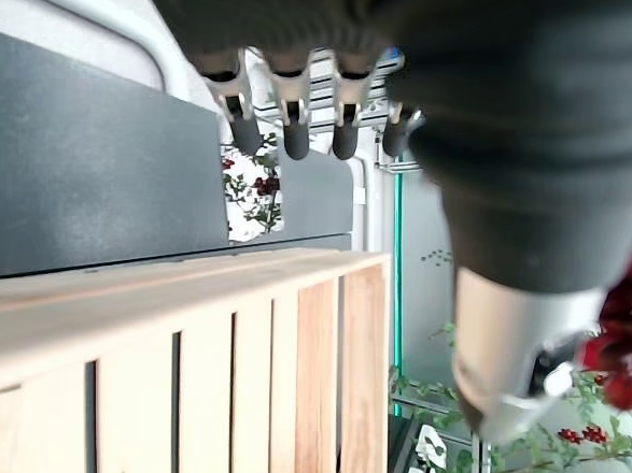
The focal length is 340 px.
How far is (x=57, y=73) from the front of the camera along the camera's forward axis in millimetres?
253

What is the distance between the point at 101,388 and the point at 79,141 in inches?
6.99

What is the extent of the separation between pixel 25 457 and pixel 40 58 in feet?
0.836

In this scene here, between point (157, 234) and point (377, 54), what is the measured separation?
0.871ft

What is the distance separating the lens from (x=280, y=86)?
14.6 centimetres

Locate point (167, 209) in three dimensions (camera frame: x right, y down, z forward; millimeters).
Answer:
(-138, -25, 324)

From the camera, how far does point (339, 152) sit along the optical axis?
190 millimetres

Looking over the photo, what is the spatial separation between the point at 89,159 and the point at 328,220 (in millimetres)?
417

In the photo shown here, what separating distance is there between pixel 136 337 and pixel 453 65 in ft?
0.365

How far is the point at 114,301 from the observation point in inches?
5.16

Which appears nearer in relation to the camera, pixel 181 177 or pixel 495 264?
pixel 495 264

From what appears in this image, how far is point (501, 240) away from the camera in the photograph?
0.060 m

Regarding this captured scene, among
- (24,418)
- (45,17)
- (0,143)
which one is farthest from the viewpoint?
(45,17)

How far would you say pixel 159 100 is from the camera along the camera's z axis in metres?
0.325

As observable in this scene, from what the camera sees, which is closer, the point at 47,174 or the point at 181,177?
the point at 47,174

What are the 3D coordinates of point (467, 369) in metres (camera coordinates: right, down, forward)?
(0.038, 0.033, 0.081)

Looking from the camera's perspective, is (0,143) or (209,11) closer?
(209,11)

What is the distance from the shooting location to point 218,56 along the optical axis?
0.100 metres

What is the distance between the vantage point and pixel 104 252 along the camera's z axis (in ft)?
0.886

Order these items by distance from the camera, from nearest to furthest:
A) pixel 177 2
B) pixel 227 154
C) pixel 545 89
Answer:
pixel 545 89 → pixel 177 2 → pixel 227 154

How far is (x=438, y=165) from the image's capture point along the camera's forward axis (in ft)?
0.204

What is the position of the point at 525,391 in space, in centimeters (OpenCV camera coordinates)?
(4.9, 3.6, 7.5)

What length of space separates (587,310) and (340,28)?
0.073 m
